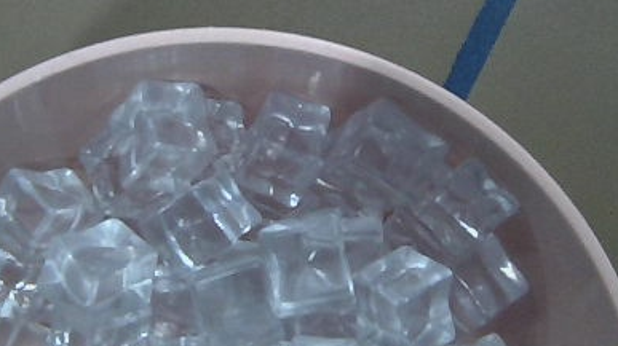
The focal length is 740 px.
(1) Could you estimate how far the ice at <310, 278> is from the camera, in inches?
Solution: About 8.2 inches.
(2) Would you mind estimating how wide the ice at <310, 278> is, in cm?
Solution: About 2.1 centimeters.
